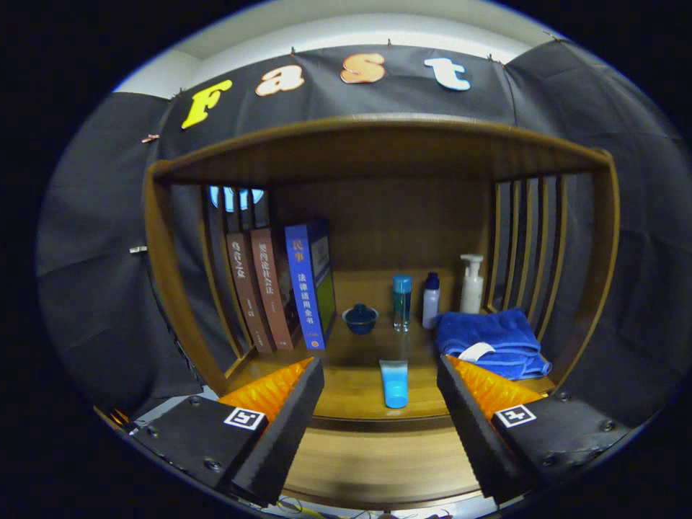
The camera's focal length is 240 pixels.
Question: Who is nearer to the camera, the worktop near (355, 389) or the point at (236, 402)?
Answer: The point at (236, 402).

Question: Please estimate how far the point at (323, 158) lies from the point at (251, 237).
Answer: 17.9cm.

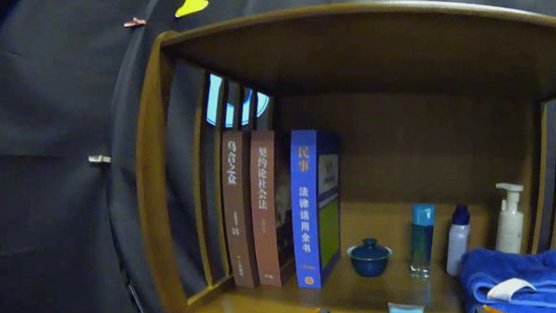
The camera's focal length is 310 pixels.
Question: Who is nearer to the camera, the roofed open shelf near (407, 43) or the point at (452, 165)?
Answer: The roofed open shelf near (407, 43).

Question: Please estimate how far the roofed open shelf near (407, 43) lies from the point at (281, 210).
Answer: 32.2cm.

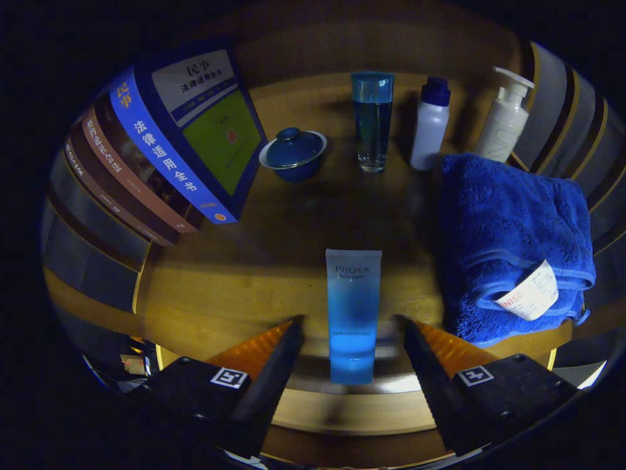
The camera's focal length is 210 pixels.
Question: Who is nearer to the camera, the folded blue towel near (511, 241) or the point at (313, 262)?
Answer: The folded blue towel near (511, 241).

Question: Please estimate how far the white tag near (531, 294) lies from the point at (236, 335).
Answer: 23.5cm.

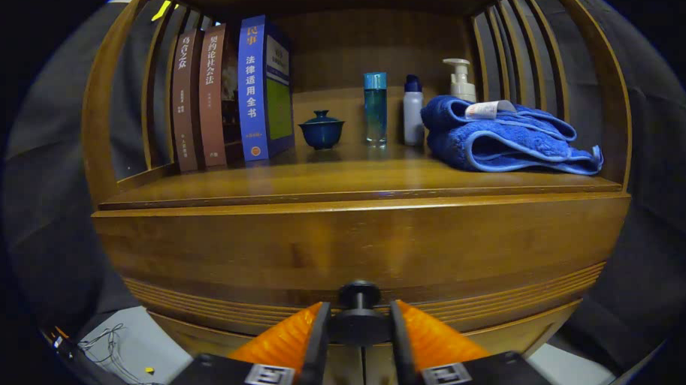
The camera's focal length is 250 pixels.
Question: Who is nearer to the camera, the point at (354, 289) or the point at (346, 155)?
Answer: The point at (354, 289).

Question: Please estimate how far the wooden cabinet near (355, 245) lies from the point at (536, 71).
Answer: 36.8cm.

